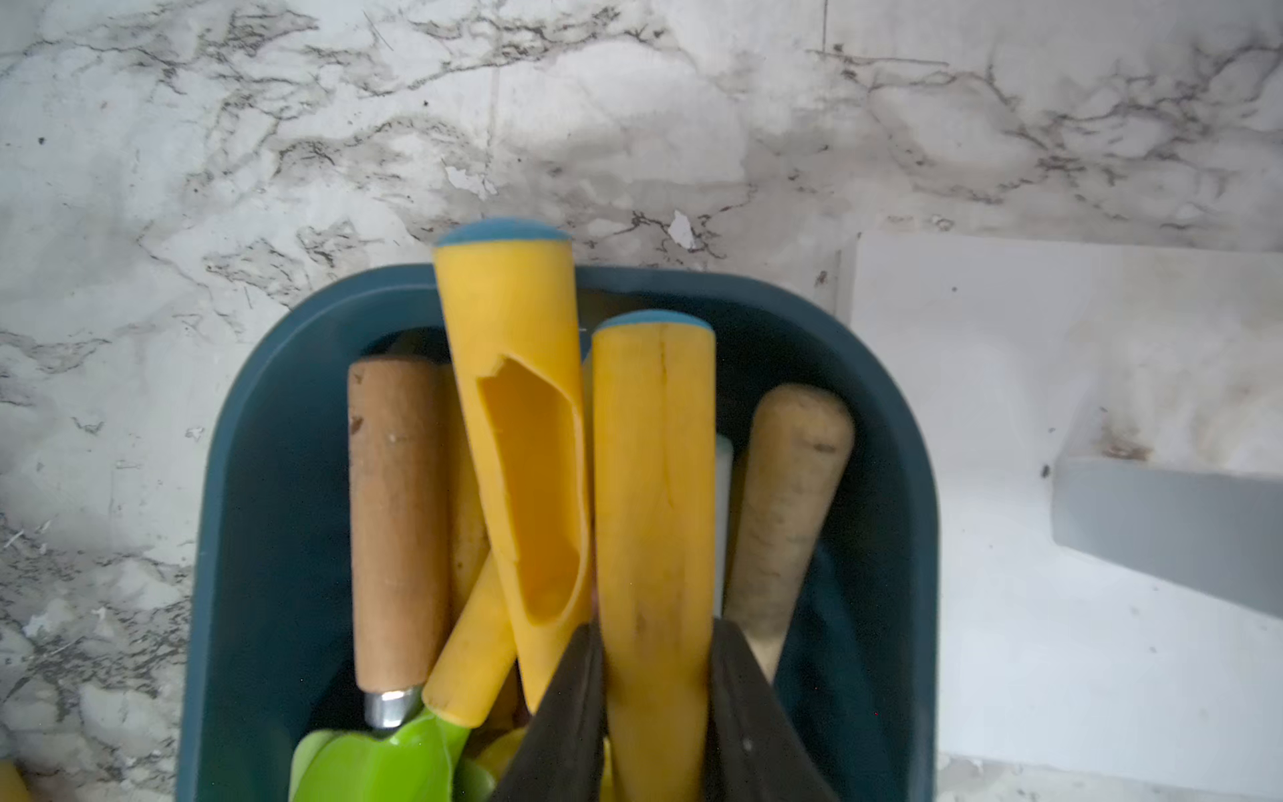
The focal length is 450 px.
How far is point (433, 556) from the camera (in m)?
0.12
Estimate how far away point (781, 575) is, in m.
0.10
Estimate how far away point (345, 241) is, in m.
0.17
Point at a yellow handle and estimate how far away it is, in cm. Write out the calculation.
Position in the image: (657, 541)
Endpoints: (597, 557), (714, 557)
Size in pixels = 714 - 597 = 117 px
True size ≈ 2.0 cm
Depth = focal length · true size / size in pixels = 450 · 2.0 / 117 = 7.7 cm
